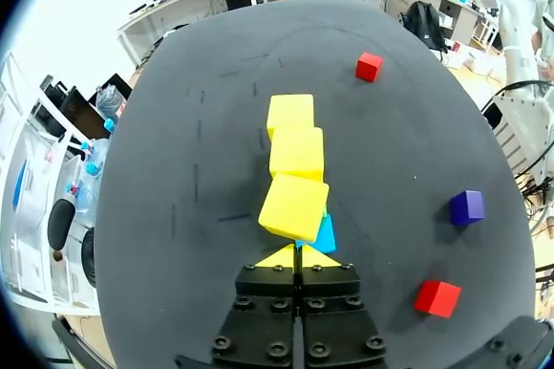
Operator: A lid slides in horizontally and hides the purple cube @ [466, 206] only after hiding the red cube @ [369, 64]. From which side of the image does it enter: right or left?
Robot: left
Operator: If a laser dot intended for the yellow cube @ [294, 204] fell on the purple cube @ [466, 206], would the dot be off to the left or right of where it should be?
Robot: right
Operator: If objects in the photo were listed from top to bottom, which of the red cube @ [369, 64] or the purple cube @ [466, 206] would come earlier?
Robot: the red cube
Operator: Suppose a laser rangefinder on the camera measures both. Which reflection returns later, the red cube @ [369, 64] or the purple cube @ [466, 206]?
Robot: the red cube
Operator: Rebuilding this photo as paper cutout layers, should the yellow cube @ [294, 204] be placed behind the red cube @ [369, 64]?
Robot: no
